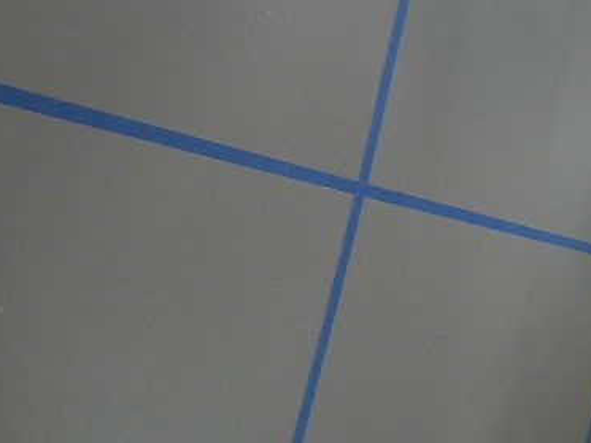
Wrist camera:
Next: the spot at (515, 350) or the spot at (370, 315), which is closer to the camera?
A. the spot at (515, 350)
B. the spot at (370, 315)
Answer:
B. the spot at (370, 315)
distance camera the spot at (116, 108)
A. 8 in
B. 12 in
C. 17 in
D. 6 in
Answer:
C. 17 in
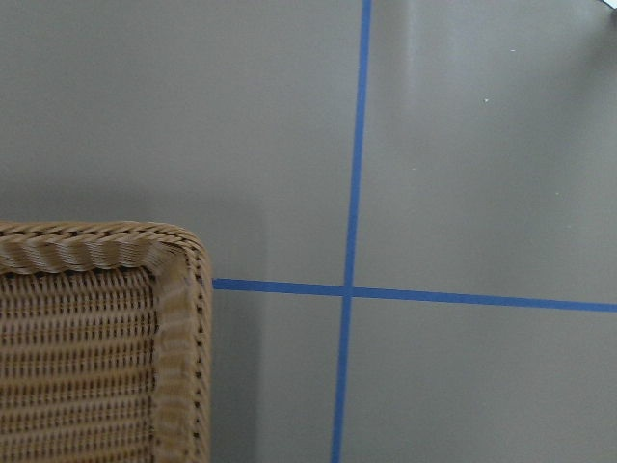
Next: the spot at (546, 250) or the spot at (115, 54), which is closer to the camera?
A. the spot at (115, 54)
B. the spot at (546, 250)
Answer:
A. the spot at (115, 54)
distance camera the spot at (232, 96)
A. 34 in
B. 17 in
C. 24 in
Answer:
B. 17 in
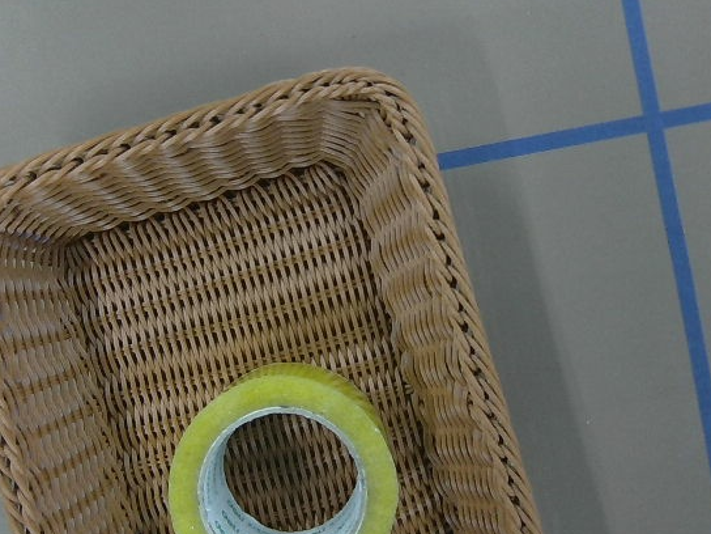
distance camera the spot at (149, 1)
A. 7 in
B. 26 in
C. 14 in
Answer:
C. 14 in
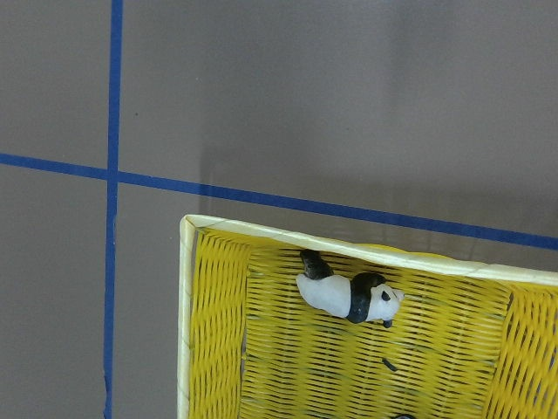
distance camera the spot at (441, 156)
A. 7 in
B. 12 in
Answer:
B. 12 in
